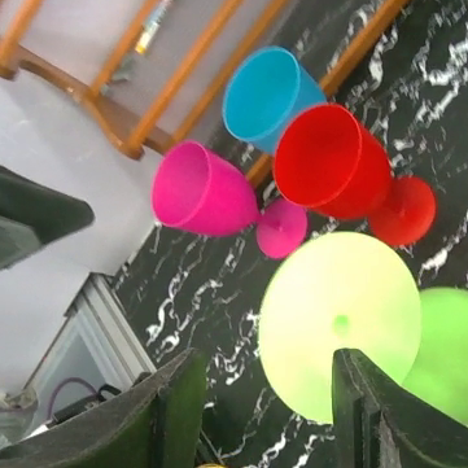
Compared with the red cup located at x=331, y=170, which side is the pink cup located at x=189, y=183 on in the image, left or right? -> Left
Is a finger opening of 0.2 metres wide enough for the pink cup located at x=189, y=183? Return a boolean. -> True
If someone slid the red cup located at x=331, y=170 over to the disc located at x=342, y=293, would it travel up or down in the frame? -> Down
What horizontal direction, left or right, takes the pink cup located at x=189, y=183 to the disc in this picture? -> Right
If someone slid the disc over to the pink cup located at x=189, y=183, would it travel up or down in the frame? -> Up
